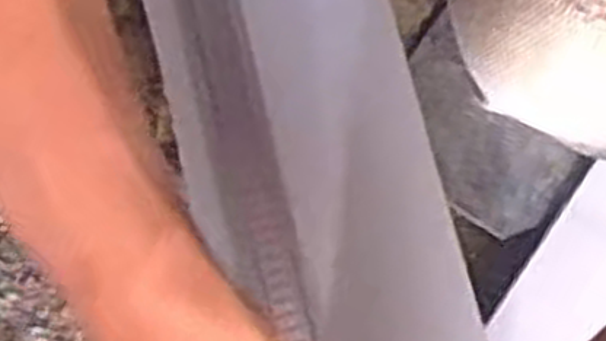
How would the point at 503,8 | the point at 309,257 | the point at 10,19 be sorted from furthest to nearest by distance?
the point at 309,257
the point at 503,8
the point at 10,19

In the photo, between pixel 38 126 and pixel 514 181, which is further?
pixel 514 181

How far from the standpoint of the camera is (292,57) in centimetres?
54.4

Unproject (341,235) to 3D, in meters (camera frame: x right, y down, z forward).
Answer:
(0.018, 0.030, 0.519)

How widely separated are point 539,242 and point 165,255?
0.947ft

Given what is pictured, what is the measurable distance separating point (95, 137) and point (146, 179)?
0.018m

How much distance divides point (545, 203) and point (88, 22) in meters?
0.322

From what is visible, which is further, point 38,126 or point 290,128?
point 290,128

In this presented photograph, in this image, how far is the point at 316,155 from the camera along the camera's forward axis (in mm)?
530

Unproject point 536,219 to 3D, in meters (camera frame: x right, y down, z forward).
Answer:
(0.111, 0.024, 0.542)

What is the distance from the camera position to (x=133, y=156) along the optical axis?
0.283m

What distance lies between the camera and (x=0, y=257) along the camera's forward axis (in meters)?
0.532

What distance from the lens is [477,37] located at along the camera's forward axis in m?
0.303

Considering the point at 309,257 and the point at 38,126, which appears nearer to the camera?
the point at 38,126

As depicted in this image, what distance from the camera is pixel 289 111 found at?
21.03 inches

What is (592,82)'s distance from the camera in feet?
0.938

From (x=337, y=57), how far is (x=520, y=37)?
26.6 cm

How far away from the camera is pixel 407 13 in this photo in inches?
22.98

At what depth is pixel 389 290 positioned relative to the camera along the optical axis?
1.695ft

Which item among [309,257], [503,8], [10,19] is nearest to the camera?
[10,19]

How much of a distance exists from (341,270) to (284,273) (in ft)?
0.092

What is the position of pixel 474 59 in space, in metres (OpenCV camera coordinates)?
(0.045, -0.030, 0.306)

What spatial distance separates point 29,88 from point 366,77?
300 millimetres
